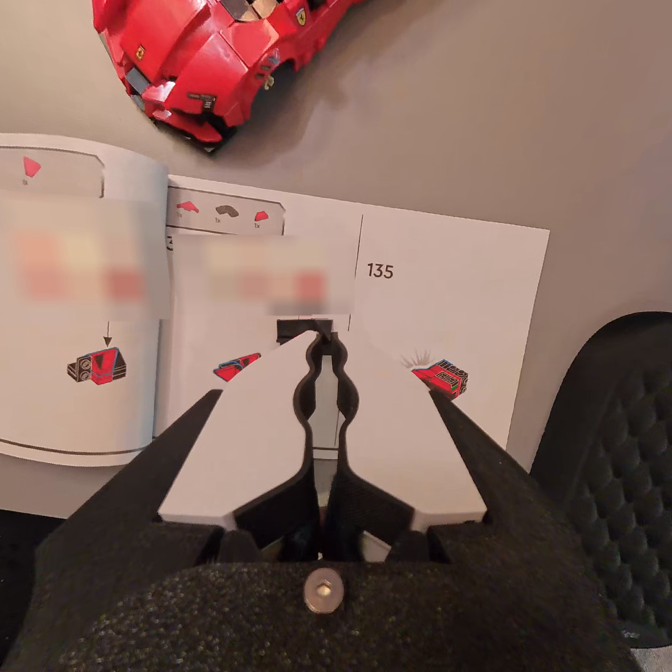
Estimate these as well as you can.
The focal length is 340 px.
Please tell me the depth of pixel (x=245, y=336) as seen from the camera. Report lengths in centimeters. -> 16.1 centimeters.
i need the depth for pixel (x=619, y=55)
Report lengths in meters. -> 0.169 meters.
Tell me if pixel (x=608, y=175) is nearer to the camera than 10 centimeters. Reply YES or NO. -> NO.
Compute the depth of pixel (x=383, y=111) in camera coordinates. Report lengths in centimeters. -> 16.1 centimeters.
